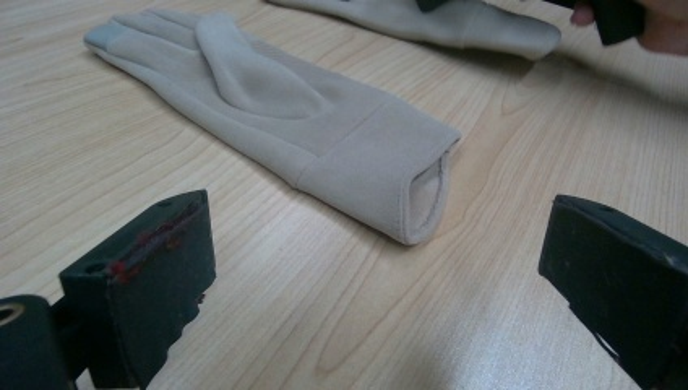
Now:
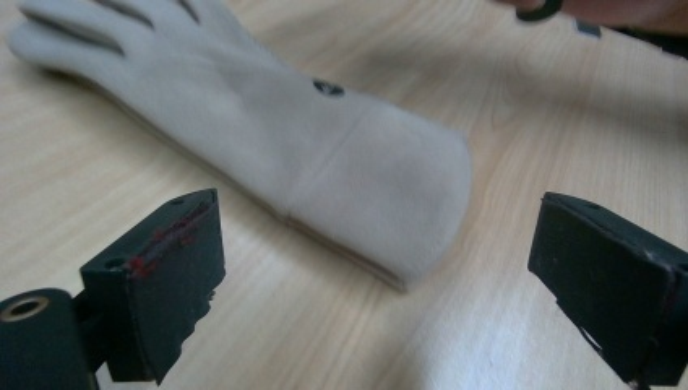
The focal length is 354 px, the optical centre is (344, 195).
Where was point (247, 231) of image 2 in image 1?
[260, 195]
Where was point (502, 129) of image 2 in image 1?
[511, 115]
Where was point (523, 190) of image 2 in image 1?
[529, 169]
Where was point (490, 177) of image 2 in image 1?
[497, 157]
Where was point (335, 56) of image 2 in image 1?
[351, 50]
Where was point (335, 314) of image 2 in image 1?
[336, 268]
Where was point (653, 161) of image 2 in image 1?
[670, 147]
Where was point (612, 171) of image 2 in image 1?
[625, 155]
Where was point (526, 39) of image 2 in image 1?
hidden
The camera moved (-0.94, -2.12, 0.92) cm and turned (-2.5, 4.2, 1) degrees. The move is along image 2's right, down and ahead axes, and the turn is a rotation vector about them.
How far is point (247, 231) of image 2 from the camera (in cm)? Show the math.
Match in image 1: (260, 195)
Lens distortion: small
With the camera's turn undone = (260, 195) rotated by (2.5, -4.2, -1) degrees = (232, 181)
Parallax in y = 181 - 231 = -50 px
Pixels from centre = 181 - 195 = -14 px
Depth = (focal length * move down - pixels from centre * move ahead) / parallax = (354 * (-2.12) - (-14) * 0.92) / (-50) = (-750.48 - (-12.88)) / (-50) = -737.6 / (-50) = 14.8 cm
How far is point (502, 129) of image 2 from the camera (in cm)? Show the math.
Match in image 1: (511, 115)
Lens distortion: small
With the camera's turn undone = (511, 115) rotated by (2.5, -4.2, -1) degrees = (480, 99)
Parallax in y = 99 - 129 = -30 px
Pixels from centre = 99 - 195 = -96 px
Depth = (focal length * move down - pixels from centre * move ahead) / parallax = (354 * (-2.12) - (-96) * 0.92) / (-30) = (-750.48 - (-88.32)) / (-30) = -662.16 / (-30) = 22.1 cm
